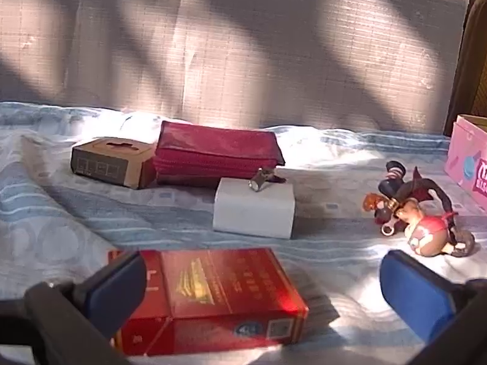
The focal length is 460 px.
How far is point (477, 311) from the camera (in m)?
0.081
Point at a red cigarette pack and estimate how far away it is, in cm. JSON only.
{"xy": [219, 300], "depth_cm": 19.7}
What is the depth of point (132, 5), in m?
0.478
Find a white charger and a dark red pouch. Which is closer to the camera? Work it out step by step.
White charger: at (256, 215), depth ≈ 30.3 cm
Dark red pouch: at (219, 153), depth ≈ 33.9 cm
Comparison: 30.3 < 33.9
Closer to the camera: white charger
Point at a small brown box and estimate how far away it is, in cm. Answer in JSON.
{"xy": [111, 162], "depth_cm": 35.0}
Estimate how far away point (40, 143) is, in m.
0.402
